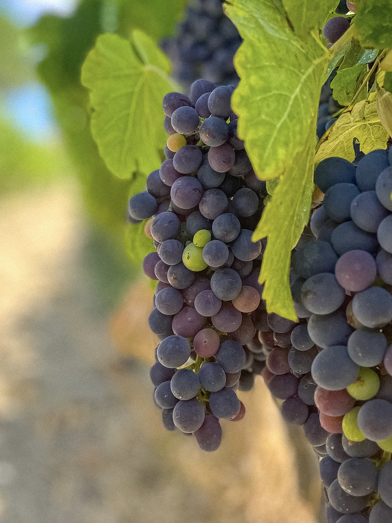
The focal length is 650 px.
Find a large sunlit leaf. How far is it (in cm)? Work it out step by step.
Position in the image: (127, 102)
Edge pixels: (120, 37), (132, 175)
Apparent size = √((132 − 120)² + (175 − 37)²) = 139 px
Actual size ≈ 7.5 cm
Depth = focal length × actual size ÷ apparent size = 650 × 7.5 ÷ 139 = 35.1 cm
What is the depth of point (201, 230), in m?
0.247
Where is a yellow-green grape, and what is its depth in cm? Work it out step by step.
Position in the image: (352, 425)
Edge pixels: (350, 410), (354, 441)
Apparent size = √((354 − 350)² + (441 − 410)²) = 31 px
Actual size ≈ 1.0 cm
Depth = focal length × actual size ÷ apparent size = 650 × 1.0 ÷ 31 = 21.0 cm
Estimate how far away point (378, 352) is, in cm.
20.9
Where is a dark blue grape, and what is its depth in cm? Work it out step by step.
Position in the image: (352, 239)
Edge pixels: (331, 235), (378, 244)
Apparent size = √((378 − 331)² + (244 − 235)²) = 48 px
Actual size ≈ 1.6 cm
Depth = focal length × actual size ÷ apparent size = 650 × 1.6 ÷ 48 = 21.7 cm
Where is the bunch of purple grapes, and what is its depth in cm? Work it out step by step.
Position in the image: (204, 266)
Edge pixels: (201, 80), (204, 449)
Apparent size = √((204 − 201)² + (449 − 80)²) = 369 px
Actual size ≈ 14.2 cm
Depth = focal length × actual size ÷ apparent size = 650 × 14.2 ÷ 369 = 25.0 cm
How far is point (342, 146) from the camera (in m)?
0.262
